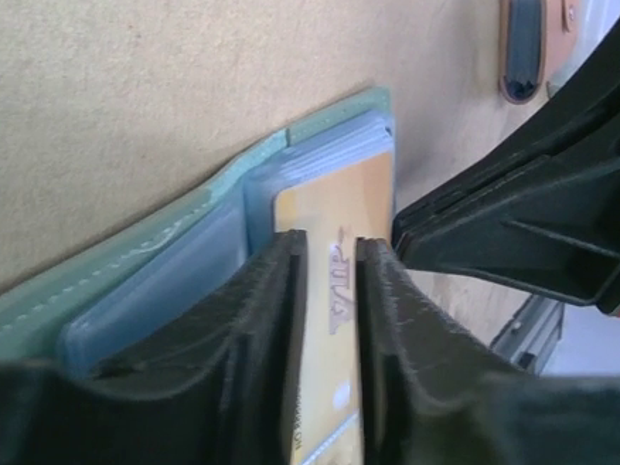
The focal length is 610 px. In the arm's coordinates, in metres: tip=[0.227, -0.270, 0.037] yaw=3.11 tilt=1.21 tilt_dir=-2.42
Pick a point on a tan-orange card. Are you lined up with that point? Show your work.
Tan-orange card: at (337, 206)
Where the gripper would land, going straight down: (250, 232)
Offset right in the picture: about 0.027 m
Offset up in the picture: about 0.002 m
Picture right, in the arm's axes = (cos(yaw), sin(yaw)) = (cos(3.11), sin(3.11)) = (-1.000, 0.032)
Picture up, in the arm's axes = (-sin(yaw), cos(yaw)) = (-0.032, -1.000)
Move = offset right * picture right + offset up * picture up = 0.027 * (-1.000, 0.032) + 0.002 * (-0.032, -1.000) = (-0.027, -0.001) m
New position = tip + move = (0.227, -0.270) + (-0.027, -0.001) = (0.200, -0.271) m
Length of the move = sqrt((-0.027)^2 + (-0.001)^2) = 0.027 m
Lined up (within 0.02 m)? 0.027 >= 0.02, so no
